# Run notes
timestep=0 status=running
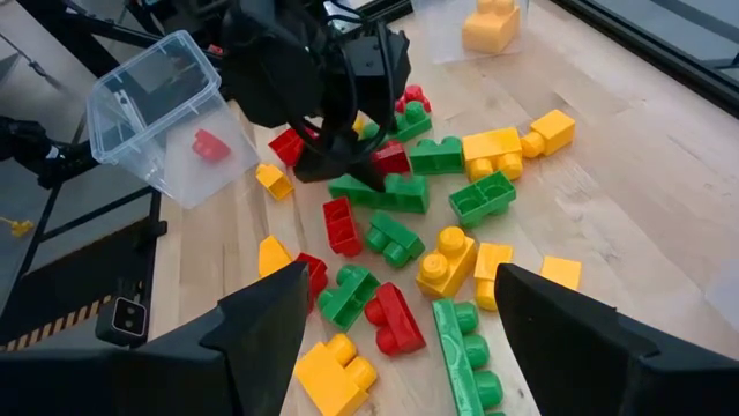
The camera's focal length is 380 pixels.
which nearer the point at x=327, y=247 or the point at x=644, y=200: the point at x=644, y=200
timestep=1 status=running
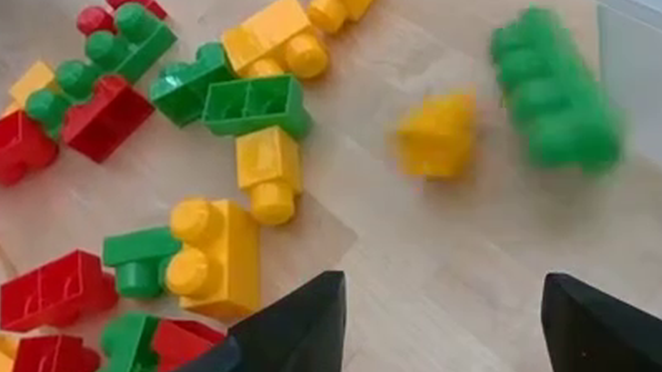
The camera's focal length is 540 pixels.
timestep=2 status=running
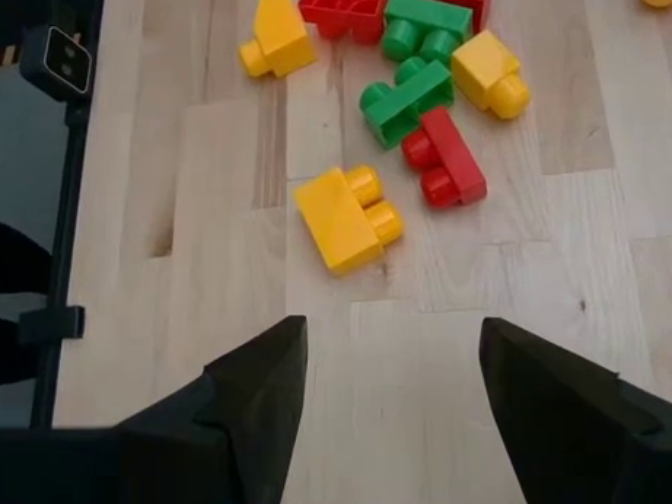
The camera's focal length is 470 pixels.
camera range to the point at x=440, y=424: 29.7 centimetres
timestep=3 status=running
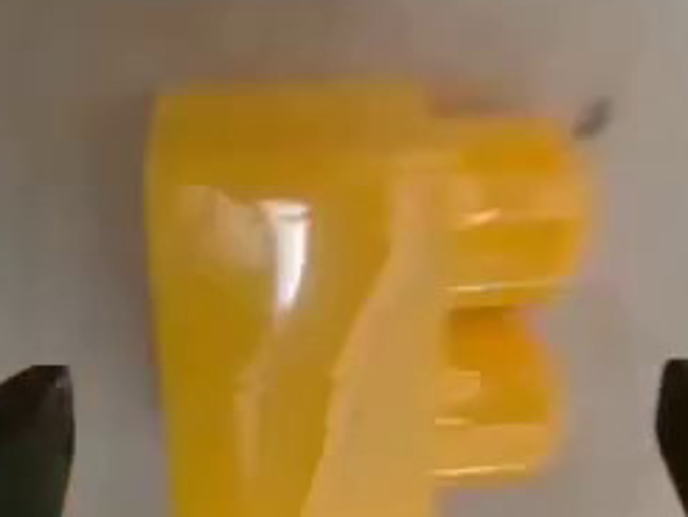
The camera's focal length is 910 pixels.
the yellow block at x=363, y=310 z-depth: 10.9 centimetres
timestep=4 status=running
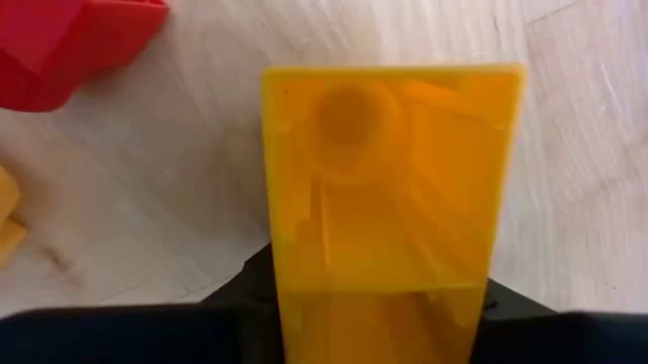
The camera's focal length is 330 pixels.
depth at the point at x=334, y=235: 6.3 centimetres
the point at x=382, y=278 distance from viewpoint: 6.3 centimetres
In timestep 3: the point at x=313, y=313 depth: 10.7 centimetres
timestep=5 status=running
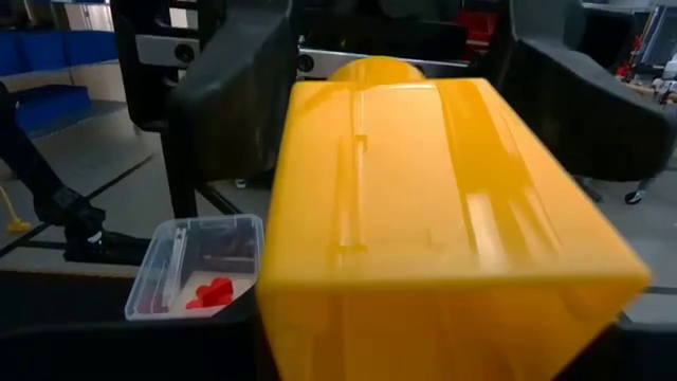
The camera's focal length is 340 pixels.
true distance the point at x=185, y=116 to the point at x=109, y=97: 534.9 centimetres
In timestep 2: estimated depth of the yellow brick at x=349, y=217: 31.4 centimetres
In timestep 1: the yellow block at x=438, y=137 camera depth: 29.1 centimetres
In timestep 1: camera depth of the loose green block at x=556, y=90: 26.6 centimetres
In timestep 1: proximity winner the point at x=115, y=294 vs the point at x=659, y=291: the point at x=659, y=291
